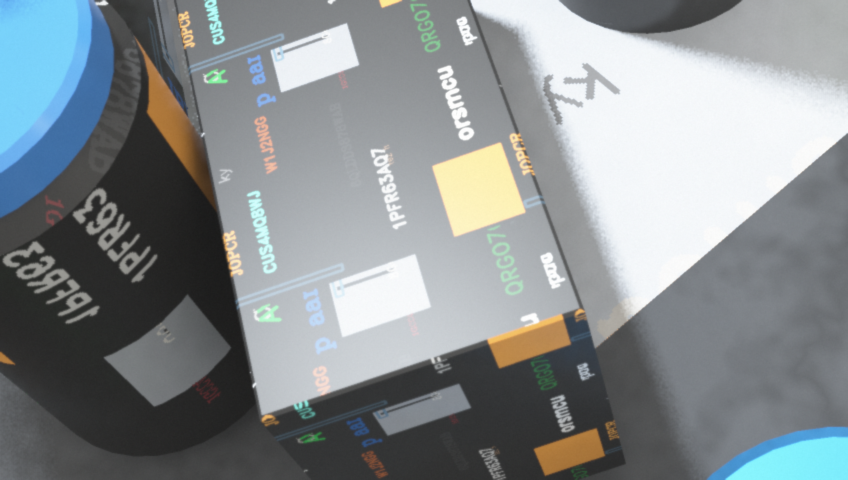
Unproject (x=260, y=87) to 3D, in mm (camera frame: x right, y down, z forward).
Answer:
(-38, -36, 315)

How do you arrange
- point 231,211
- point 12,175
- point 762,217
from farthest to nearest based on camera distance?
point 762,217 → point 231,211 → point 12,175

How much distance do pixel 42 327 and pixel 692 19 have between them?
0.703 ft

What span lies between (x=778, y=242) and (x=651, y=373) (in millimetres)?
51

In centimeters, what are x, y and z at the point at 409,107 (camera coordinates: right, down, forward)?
(-0.3, -3.0, 30.3)

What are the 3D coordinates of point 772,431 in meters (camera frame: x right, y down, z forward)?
(0.089, 0.049, 0.342)

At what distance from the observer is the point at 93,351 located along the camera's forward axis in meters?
0.315

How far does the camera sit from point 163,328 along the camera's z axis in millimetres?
322

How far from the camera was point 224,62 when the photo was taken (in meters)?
0.321

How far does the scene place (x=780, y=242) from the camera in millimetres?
367

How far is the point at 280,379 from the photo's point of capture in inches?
10.87

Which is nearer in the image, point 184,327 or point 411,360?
point 411,360

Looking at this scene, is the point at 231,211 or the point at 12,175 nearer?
the point at 12,175

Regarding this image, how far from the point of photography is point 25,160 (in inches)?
10.42

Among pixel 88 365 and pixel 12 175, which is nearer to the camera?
pixel 12 175

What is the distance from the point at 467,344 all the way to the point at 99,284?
86 mm

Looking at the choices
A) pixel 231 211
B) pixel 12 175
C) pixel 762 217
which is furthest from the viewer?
pixel 762 217

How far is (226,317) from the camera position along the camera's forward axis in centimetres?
34.1

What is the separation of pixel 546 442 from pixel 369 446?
0.047 m

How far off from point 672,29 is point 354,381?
0.187 m

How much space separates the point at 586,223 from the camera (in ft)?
1.256

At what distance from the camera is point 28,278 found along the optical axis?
28.5 cm

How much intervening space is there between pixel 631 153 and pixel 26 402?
0.192 m
